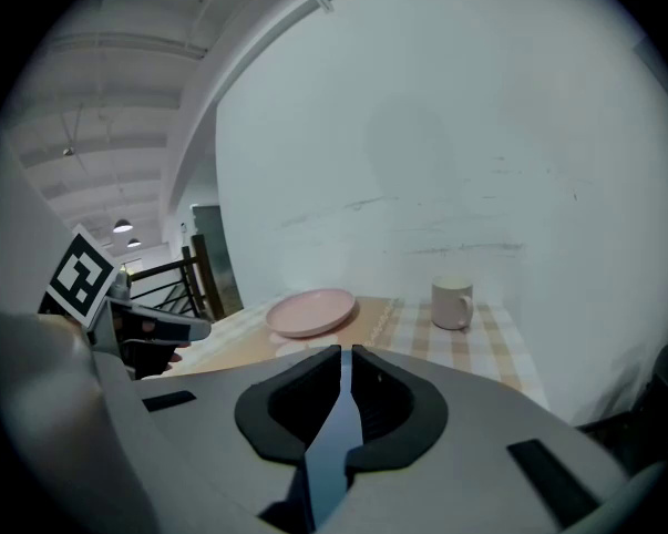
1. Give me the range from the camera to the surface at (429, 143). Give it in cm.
Close to 31.5 cm.
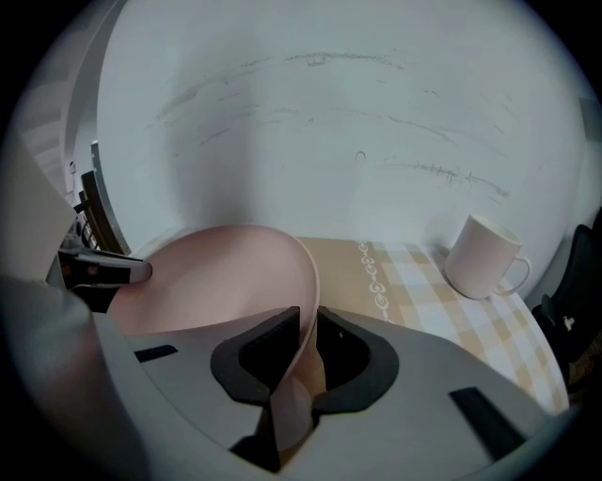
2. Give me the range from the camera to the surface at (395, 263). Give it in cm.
Close to 18.6 cm.
